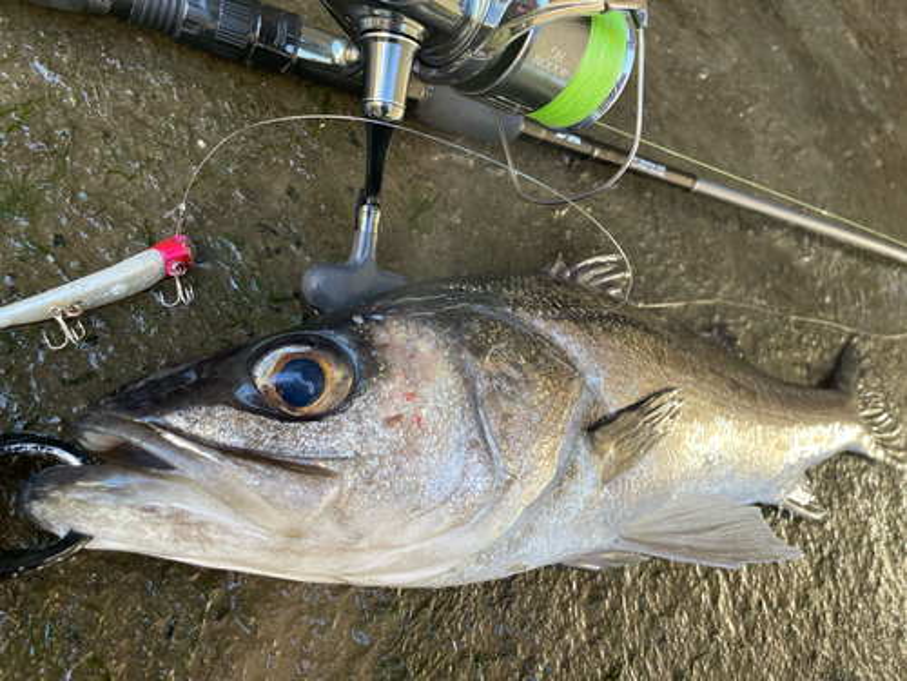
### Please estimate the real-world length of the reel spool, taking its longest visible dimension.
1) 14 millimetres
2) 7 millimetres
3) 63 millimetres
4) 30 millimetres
3) 63 millimetres

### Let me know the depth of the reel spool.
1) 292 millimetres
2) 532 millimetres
1) 292 millimetres

